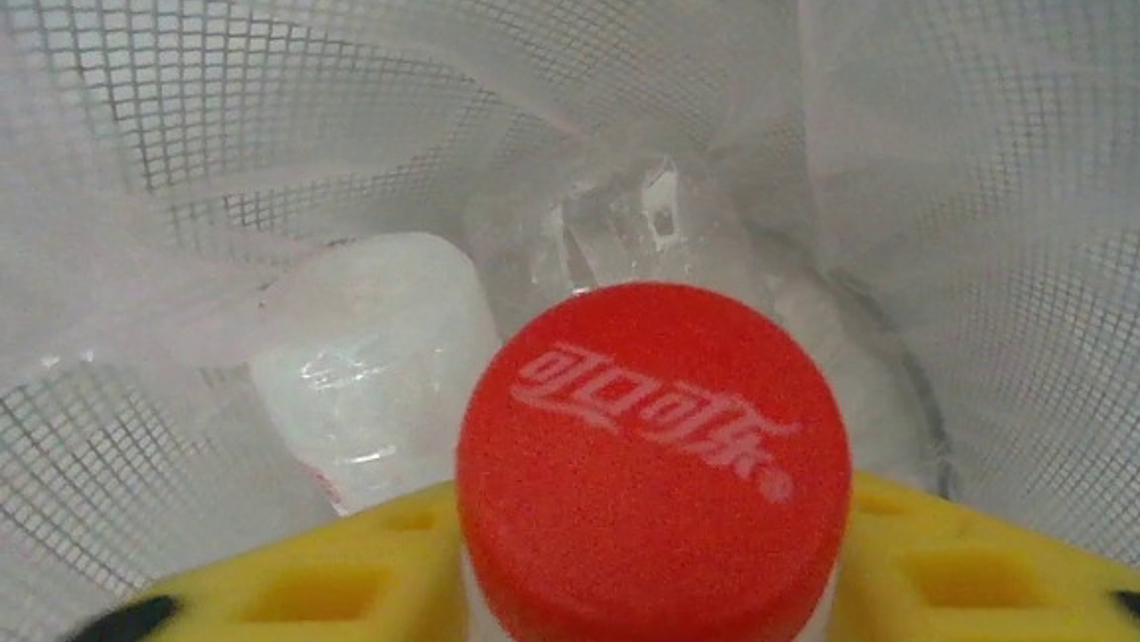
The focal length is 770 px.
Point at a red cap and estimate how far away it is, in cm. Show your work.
Location: (656, 465)
Endpoints: (457, 487), (850, 487)
Size in the image = 850 − 457 = 393 px
True size ≈ 3.6 cm
Depth = focal length × true size ÷ size in the image = 770 × 3.6 ÷ 393 = 7.1 cm
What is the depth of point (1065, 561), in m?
0.068
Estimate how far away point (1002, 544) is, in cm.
7.1
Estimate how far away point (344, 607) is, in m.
0.071
